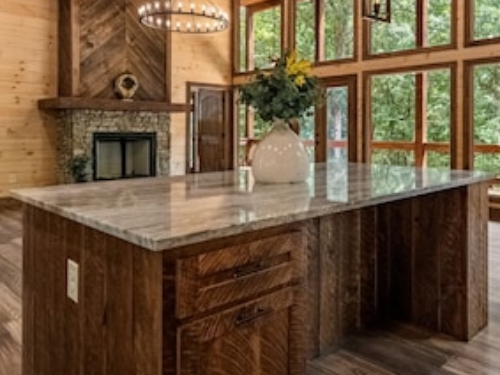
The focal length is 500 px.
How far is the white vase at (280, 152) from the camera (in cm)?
237.9
